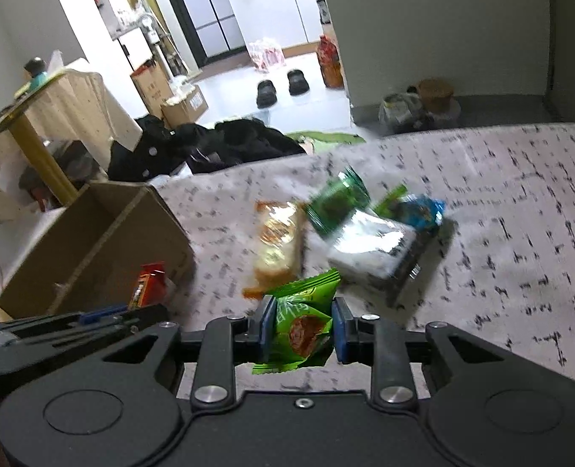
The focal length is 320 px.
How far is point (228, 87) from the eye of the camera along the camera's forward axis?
6.884 feet

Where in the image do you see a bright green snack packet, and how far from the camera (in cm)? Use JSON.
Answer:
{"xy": [302, 321], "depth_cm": 12.7}

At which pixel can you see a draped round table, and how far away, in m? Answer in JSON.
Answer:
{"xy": [42, 126], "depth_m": 0.928}

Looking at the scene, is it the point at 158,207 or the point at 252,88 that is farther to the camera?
the point at 252,88

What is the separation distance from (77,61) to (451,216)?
0.947 meters

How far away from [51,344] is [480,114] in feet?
4.550

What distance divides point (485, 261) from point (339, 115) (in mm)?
1266

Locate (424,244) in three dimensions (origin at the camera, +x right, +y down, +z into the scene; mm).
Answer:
(105, 9, 227)

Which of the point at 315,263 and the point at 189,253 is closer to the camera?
the point at 315,263

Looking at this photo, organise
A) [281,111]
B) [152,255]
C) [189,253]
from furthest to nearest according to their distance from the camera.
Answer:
[281,111]
[189,253]
[152,255]

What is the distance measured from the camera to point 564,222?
0.190m

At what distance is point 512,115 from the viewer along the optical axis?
3.216 ft

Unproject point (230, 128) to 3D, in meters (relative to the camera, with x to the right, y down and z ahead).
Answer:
(-0.206, -0.368, 1.066)

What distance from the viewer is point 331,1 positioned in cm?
91.0

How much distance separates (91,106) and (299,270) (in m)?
1.087

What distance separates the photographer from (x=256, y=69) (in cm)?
221.1

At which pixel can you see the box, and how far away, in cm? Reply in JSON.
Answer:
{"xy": [97, 253], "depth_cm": 22.5}

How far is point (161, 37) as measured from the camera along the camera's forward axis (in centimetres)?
240.1

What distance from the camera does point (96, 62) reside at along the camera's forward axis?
121.1 centimetres

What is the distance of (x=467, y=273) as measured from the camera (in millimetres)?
209
